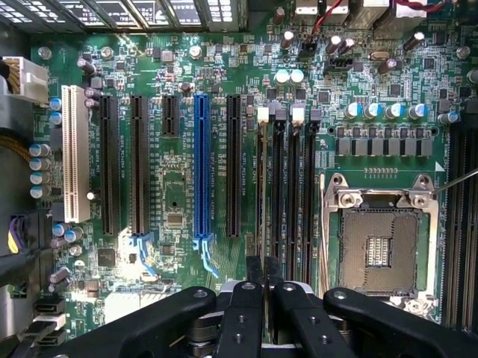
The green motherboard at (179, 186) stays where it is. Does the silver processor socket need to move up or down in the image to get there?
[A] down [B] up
[B] up
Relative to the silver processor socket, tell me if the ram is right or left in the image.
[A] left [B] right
[A] left
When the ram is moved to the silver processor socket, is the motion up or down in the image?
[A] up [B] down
[B] down
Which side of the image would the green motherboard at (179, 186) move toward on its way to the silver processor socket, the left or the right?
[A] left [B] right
[B] right
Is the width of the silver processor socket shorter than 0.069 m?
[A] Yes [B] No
[A] Yes
